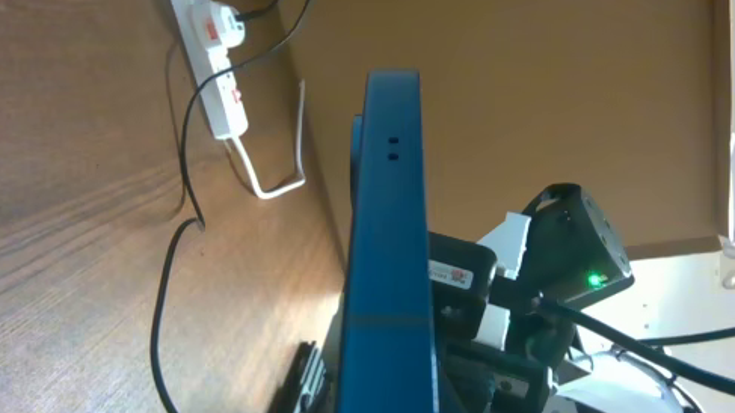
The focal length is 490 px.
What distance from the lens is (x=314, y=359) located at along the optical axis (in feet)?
2.550

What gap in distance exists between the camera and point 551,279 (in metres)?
0.270

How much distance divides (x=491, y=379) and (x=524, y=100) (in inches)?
29.23

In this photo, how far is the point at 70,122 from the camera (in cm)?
38.6

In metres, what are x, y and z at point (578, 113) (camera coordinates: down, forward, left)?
(-0.169, 0.868, -0.386)

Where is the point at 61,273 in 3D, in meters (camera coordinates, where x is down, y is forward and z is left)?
(0.047, 0.354, 0.213)

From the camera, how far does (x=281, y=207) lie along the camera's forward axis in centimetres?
77.9

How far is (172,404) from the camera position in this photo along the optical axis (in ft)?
1.453

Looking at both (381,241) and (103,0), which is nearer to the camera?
(381,241)

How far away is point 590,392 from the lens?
382 mm

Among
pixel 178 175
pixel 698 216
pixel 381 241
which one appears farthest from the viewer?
pixel 698 216

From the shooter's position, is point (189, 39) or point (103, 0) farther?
point (189, 39)

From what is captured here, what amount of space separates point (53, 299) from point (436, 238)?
28.6 centimetres

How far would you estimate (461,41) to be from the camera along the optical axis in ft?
2.839

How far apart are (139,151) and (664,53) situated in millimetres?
833

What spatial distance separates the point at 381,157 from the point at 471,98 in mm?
835

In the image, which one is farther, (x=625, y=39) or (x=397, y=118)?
(x=625, y=39)

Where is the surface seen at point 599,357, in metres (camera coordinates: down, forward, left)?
(0.115, 0.360, -0.177)

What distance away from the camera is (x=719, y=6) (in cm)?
77.2

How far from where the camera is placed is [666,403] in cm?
40.8

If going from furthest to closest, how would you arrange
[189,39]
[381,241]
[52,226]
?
[189,39] > [52,226] > [381,241]

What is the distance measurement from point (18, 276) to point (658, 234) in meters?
0.990

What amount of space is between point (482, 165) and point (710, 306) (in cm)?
235.4
